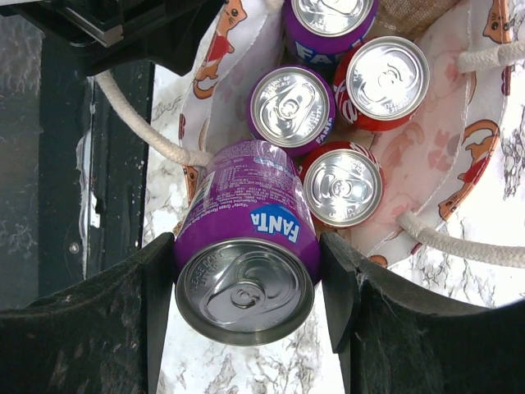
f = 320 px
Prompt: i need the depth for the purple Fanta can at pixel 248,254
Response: The depth is 11.6 cm.

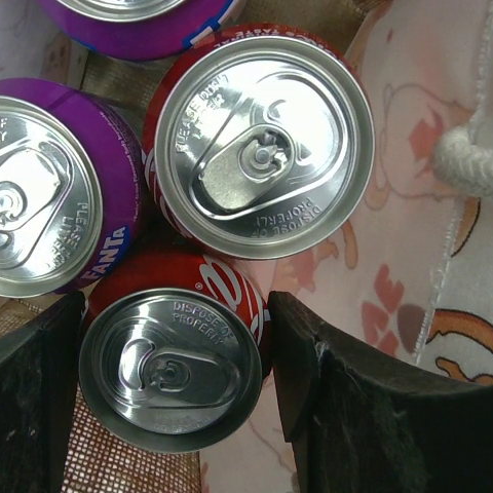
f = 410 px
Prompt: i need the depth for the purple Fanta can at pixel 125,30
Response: The depth is 9.7 cm.

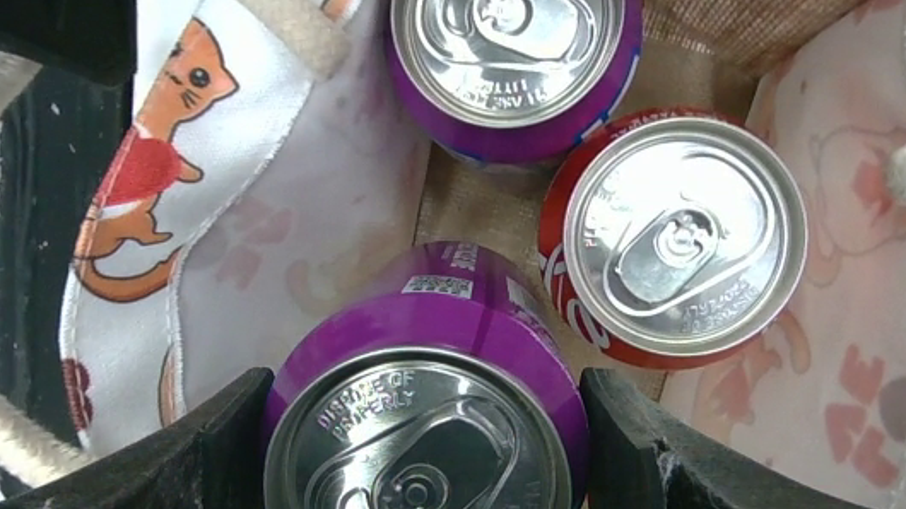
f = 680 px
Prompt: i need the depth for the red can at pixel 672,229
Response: The depth is 15.0 cm.

